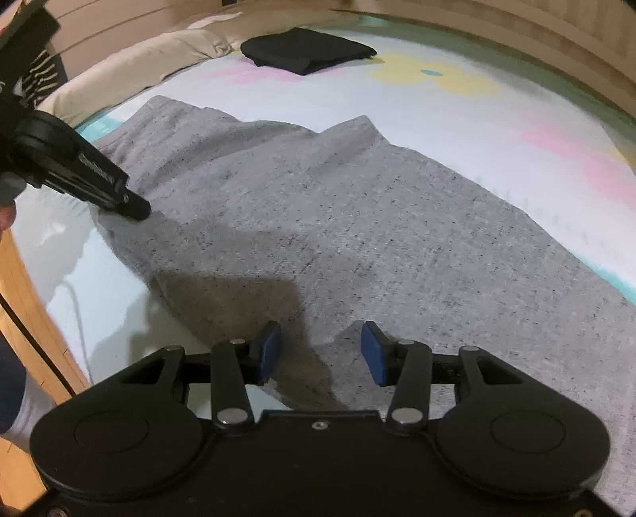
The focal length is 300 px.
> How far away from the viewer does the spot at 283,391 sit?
Roughly 5.1 inches
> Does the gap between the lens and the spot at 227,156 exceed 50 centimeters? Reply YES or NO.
NO
